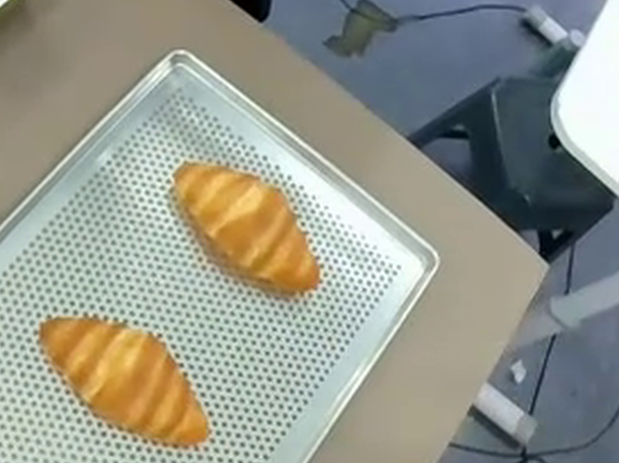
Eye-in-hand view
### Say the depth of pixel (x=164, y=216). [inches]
around 26.6 inches

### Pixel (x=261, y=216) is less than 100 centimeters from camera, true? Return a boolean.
true

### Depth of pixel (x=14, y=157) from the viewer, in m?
around 0.650 meters

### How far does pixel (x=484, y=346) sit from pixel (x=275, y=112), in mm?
around 285 millimeters

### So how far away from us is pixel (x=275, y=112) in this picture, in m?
around 0.745 meters

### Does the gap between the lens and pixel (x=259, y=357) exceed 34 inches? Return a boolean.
false

